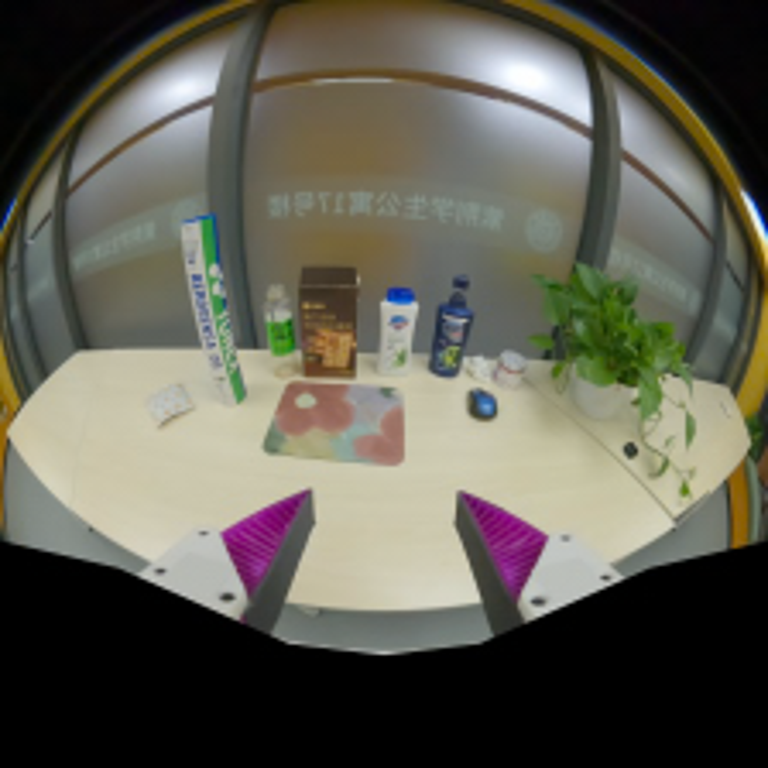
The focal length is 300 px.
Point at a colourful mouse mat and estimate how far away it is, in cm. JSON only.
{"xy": [337, 423], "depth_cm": 56.6}
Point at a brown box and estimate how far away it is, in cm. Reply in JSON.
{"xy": [330, 324], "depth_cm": 59.0}
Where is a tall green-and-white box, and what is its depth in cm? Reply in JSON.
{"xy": [207, 310], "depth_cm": 44.2}
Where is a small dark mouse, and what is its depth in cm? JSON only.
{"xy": [481, 406], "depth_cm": 58.5}
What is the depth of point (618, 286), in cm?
48.4
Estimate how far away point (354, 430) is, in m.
0.553
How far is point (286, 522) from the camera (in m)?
0.120
